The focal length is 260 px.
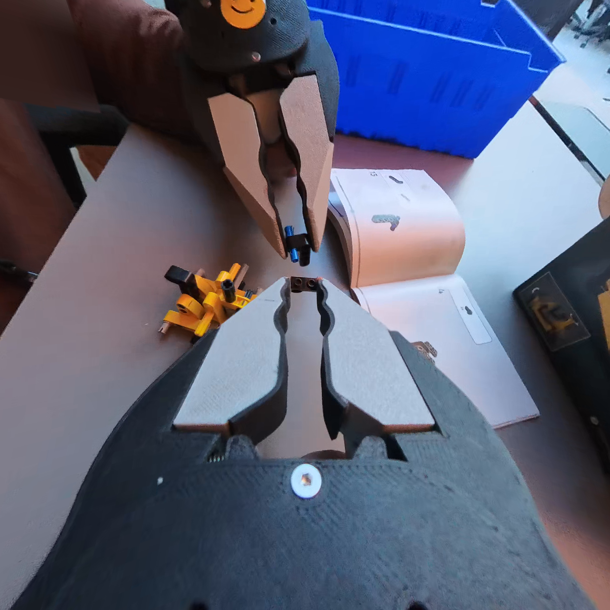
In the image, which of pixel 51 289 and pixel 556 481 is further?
pixel 51 289

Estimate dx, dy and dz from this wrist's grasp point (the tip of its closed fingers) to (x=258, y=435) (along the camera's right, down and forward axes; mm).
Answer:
(-13, 50, -82)

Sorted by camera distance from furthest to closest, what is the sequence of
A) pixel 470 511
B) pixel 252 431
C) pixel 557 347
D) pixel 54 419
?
pixel 557 347 → pixel 54 419 → pixel 252 431 → pixel 470 511

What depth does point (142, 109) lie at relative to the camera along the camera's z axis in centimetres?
26.3

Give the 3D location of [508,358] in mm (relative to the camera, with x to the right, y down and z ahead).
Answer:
(154, 41, 194)

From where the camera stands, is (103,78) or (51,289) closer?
(51,289)

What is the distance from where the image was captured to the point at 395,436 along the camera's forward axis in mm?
62

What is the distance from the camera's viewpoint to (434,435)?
0.203ft

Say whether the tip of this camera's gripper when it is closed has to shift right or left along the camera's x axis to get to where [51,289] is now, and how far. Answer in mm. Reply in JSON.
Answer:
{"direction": "left", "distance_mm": 179}

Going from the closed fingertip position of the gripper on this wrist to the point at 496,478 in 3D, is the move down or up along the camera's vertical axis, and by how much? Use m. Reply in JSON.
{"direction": "down", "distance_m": 0.051}

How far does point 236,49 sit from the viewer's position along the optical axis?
14.7 centimetres

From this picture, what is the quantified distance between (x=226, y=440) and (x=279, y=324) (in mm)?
48

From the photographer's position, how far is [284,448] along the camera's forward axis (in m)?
0.152

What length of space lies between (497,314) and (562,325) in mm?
39

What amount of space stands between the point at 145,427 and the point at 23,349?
17.0 centimetres

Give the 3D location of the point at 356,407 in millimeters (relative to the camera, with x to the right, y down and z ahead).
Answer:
(14, 27, 68)

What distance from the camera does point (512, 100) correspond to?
268mm

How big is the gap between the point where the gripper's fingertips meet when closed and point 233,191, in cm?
15.5

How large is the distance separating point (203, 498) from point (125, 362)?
152 millimetres

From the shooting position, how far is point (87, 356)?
0.536ft

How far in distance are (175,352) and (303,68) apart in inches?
7.63

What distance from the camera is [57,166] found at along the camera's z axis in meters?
0.389

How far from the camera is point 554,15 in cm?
86.5

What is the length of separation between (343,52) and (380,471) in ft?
1.127

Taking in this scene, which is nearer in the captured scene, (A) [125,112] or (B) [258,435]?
(B) [258,435]

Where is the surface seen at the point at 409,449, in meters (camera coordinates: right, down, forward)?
(0.024, 0.033, 0.059)

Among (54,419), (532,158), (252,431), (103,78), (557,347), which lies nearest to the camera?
(252,431)
